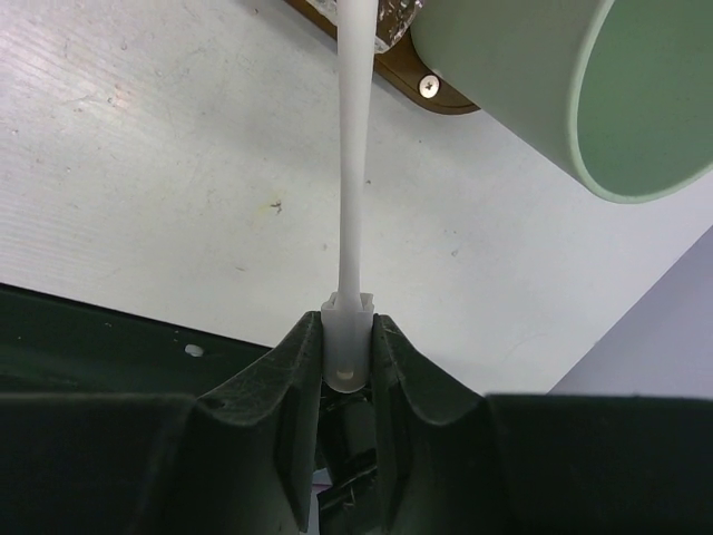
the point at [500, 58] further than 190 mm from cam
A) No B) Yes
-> A
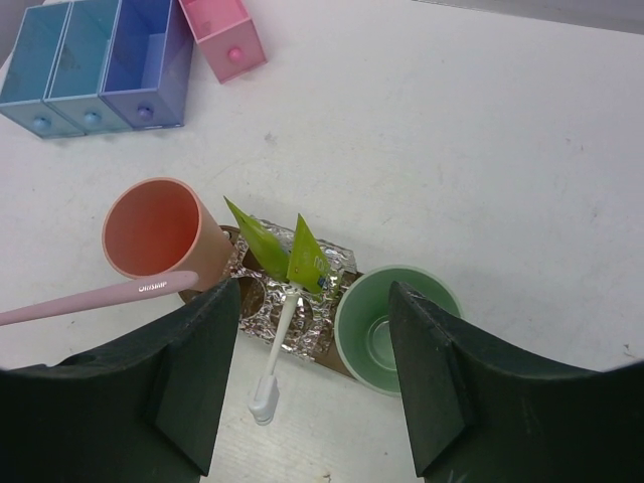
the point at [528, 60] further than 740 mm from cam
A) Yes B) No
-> B
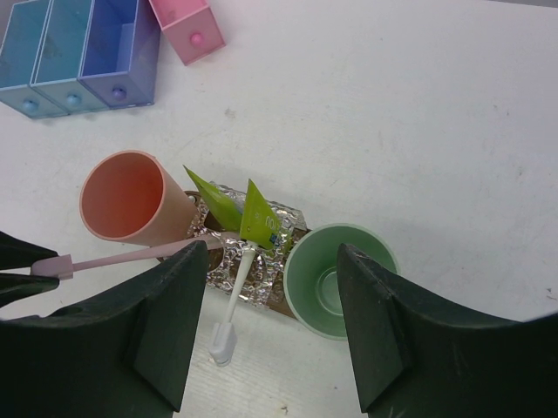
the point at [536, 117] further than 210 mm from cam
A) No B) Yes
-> B
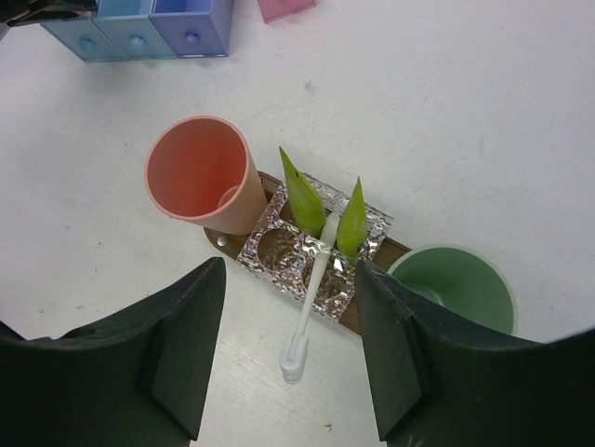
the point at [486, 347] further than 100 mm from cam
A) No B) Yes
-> A
